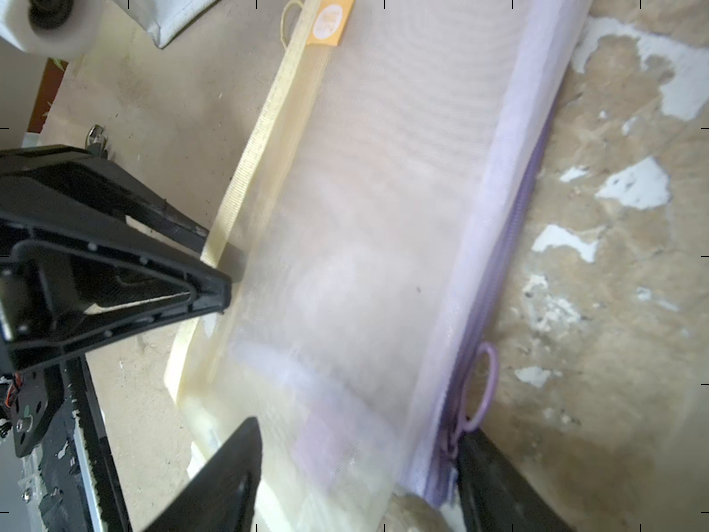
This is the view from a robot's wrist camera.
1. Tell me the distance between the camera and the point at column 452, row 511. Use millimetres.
97 mm.
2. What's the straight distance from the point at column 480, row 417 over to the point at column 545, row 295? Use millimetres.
42 mm.
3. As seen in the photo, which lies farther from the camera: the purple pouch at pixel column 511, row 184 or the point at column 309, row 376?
The point at column 309, row 376.
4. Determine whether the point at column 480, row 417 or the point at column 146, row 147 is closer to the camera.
The point at column 480, row 417.
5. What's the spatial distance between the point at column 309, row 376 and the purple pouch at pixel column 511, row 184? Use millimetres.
107 mm.
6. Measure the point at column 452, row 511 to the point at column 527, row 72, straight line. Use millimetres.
140 mm.
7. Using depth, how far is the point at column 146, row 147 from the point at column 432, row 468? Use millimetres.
287 mm.
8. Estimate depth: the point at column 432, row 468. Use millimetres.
99 mm.
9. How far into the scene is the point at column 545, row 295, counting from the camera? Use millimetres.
93 mm.
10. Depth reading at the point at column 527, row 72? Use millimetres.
103 mm.
